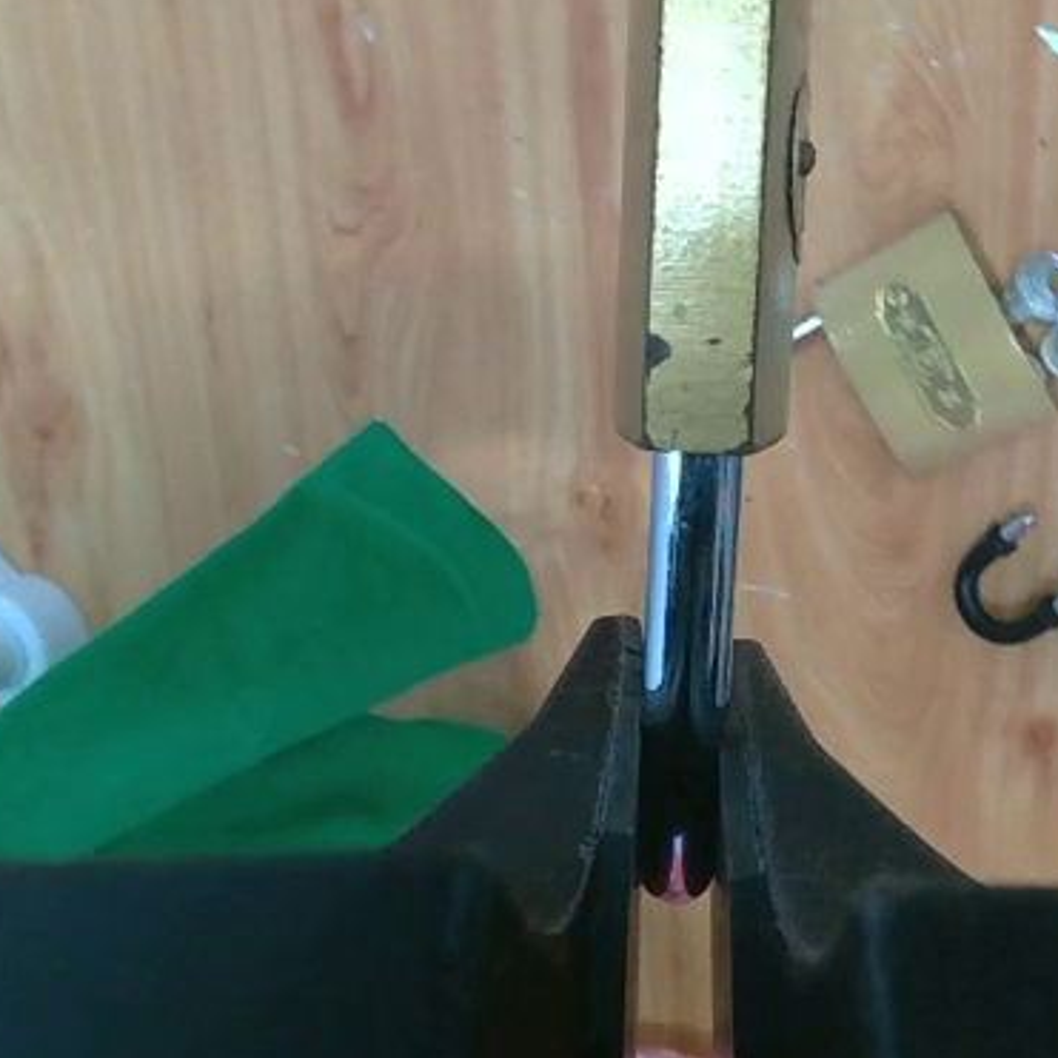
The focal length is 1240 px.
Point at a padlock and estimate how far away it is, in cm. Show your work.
Location: (945, 377)
Opposite edges: (878, 255), (984, 444)
Span in pixels = √((984 - 878)² + (444 - 255)²) = 217 px
Physical span ≈ 6.5 cm
Depth = focal length · physical span / span in pixels = 1240 · 6.5 / 217 = 37.1 cm
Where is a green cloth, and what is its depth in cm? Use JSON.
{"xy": [198, 742], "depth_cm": 24.3}
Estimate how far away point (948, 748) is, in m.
0.414
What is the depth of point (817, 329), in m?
0.389
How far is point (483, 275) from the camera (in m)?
0.433
